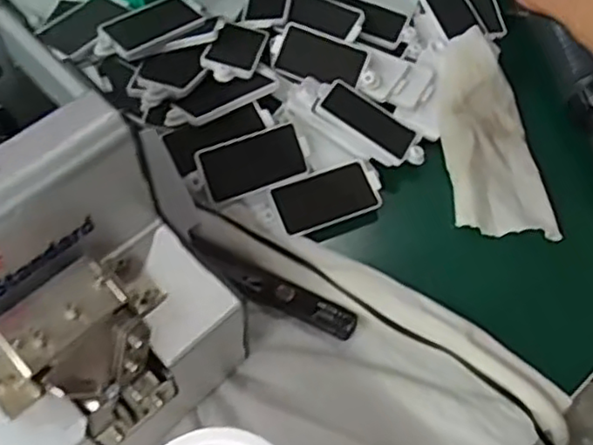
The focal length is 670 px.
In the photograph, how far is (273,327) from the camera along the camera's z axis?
35.5 centimetres

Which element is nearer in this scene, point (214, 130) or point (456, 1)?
point (214, 130)

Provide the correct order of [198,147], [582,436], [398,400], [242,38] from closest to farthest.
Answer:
1. [398,400]
2. [198,147]
3. [242,38]
4. [582,436]

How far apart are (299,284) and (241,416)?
7.5 centimetres

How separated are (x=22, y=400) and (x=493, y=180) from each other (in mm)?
280

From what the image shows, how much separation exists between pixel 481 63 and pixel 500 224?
0.108m

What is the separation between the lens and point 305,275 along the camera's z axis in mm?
361

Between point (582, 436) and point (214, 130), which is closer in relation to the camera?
point (214, 130)

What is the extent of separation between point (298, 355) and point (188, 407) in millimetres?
61

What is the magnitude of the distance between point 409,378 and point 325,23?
0.225 metres

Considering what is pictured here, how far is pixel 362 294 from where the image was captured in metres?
0.355

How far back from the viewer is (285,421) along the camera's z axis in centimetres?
32.5

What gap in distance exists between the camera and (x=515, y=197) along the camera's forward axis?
39.3cm

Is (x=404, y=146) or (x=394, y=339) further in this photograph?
(x=404, y=146)

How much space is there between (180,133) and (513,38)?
238 millimetres

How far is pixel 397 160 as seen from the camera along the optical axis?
15.37 inches

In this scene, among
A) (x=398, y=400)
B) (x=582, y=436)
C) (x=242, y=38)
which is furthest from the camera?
(x=582, y=436)

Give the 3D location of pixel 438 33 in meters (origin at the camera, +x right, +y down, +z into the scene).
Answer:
(0.095, -0.126, 0.445)

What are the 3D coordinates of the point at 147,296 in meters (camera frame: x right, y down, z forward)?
(-0.060, 0.030, 0.275)

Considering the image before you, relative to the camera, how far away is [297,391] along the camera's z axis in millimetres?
337

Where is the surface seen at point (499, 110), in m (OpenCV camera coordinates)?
(0.128, -0.071, 0.421)

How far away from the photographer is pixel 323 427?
1.060ft

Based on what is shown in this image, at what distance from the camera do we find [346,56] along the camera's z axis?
411mm
